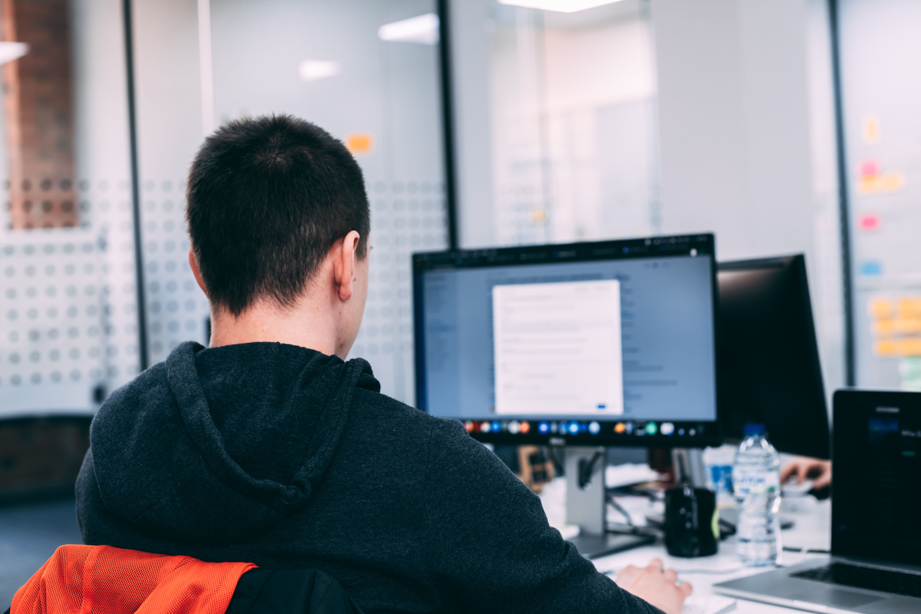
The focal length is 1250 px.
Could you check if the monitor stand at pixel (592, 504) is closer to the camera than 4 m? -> Yes.
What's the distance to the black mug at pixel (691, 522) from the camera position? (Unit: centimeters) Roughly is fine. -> 200 cm.
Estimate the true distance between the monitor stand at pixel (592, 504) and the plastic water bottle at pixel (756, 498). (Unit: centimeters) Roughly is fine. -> 27 cm.
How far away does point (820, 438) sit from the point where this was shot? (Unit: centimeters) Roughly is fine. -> 211 cm.
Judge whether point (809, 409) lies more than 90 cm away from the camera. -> Yes.
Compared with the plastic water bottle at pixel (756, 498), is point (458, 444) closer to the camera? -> Yes.
